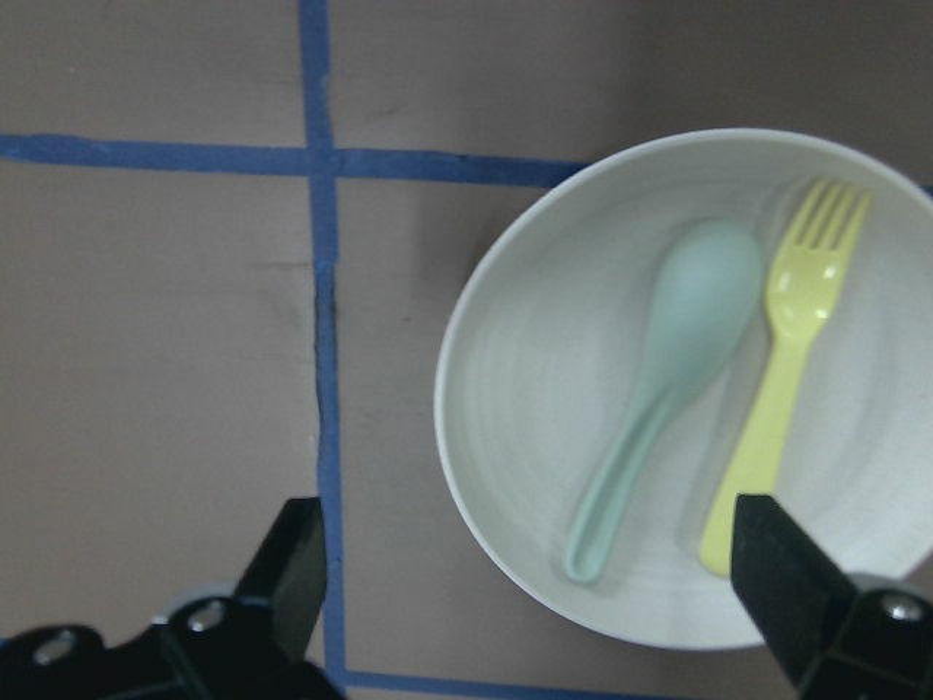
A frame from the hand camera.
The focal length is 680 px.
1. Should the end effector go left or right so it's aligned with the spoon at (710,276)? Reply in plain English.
Measured against the claw, the spoon at (710,276) lies right.
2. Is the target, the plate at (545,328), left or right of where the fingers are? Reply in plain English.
The plate at (545,328) lies to the gripper's right.
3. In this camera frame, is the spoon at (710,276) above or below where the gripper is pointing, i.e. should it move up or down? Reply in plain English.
To point straight at the spoon at (710,276), the robot's hand shifts in its camera picture up.
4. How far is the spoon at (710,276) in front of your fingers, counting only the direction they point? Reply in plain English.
Depth-wise, along the approach, the spoon at (710,276) lies in front of the fingers by 4.1 inches.
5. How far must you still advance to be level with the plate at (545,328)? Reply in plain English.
Counting only the direction the gripper points, the plate at (545,328) is ahead of the jaw tips by 4.3 inches.
